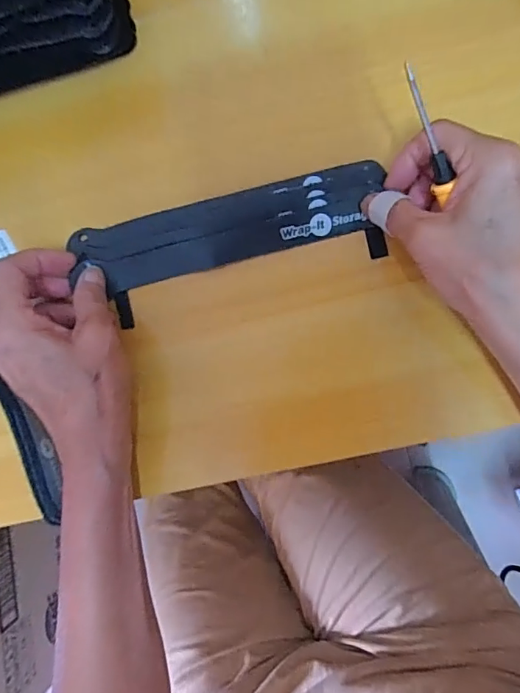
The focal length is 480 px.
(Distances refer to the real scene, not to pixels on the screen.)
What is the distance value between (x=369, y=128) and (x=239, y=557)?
38.7 centimetres

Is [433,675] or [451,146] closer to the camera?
[451,146]

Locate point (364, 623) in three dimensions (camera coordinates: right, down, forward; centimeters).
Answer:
(8.5, 22.6, 39.4)

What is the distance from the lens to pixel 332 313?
30.7cm

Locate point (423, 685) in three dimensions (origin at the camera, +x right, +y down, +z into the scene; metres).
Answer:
(0.111, 0.230, 0.328)

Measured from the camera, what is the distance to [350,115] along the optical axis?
11.70 inches

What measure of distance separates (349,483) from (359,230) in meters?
0.240

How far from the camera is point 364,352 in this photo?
307mm

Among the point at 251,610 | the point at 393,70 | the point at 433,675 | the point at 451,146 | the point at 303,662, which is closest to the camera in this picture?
the point at 451,146

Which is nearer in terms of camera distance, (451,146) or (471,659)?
(451,146)

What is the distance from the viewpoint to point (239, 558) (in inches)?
18.31

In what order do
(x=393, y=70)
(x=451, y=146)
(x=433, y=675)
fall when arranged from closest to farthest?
1. (x=451, y=146)
2. (x=393, y=70)
3. (x=433, y=675)

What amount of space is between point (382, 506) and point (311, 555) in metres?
0.078

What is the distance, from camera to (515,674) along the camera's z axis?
32.0cm

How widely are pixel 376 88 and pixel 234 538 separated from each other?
1.320ft

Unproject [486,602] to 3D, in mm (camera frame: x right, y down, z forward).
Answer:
(173, 196, 369)

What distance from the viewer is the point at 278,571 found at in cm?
46.9

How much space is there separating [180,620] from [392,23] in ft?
1.631

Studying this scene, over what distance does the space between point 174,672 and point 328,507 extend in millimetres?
198

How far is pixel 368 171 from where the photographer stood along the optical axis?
29.0 centimetres

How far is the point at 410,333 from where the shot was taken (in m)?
0.301

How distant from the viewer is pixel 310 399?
30.9 centimetres

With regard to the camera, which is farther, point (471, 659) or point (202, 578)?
point (202, 578)
